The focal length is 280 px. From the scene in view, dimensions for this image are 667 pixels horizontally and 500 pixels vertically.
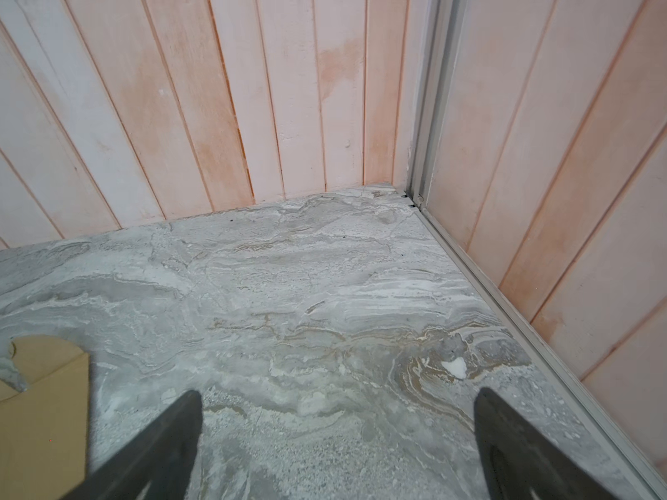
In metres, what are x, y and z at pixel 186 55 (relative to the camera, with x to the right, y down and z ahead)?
(-0.175, -0.219, 0.333)

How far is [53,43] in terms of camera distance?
0.301 metres

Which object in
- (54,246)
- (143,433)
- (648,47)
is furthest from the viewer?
(54,246)

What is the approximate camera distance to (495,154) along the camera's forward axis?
0.335 m

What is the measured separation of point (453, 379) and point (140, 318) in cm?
32.0

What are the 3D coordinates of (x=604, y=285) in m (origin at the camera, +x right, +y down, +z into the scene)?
(0.243, 0.030, 0.247)

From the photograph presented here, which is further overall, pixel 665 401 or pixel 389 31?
pixel 389 31

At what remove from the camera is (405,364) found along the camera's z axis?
25.6 centimetres

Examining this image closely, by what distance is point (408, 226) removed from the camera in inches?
15.68

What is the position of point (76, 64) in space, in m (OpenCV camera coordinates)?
(-0.289, -0.196, 0.315)

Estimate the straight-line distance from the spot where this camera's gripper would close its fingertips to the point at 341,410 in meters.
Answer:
0.155

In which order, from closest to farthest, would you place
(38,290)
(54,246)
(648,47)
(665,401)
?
(648,47) < (665,401) < (38,290) < (54,246)

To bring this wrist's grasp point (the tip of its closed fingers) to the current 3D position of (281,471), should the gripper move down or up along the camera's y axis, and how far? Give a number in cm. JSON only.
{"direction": "down", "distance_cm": 10.0}

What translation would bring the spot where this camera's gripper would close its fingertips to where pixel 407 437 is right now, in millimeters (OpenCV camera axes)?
(56, 85, 120)

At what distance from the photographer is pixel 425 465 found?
0.664 feet

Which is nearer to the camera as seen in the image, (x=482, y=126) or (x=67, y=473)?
(x=67, y=473)

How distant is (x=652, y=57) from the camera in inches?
7.44

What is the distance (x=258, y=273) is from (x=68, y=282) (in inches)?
9.17

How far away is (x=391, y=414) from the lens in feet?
0.744

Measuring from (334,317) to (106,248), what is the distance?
13.24 inches

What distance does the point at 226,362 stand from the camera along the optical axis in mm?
265

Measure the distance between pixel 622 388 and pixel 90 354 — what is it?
496mm

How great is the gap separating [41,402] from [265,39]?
414 millimetres

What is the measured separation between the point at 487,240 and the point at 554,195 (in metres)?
0.110

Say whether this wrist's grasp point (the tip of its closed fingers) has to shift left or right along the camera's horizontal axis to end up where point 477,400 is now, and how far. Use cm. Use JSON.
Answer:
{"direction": "right", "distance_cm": 4.7}

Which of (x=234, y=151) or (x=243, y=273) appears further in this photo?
(x=234, y=151)

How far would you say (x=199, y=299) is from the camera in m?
0.320
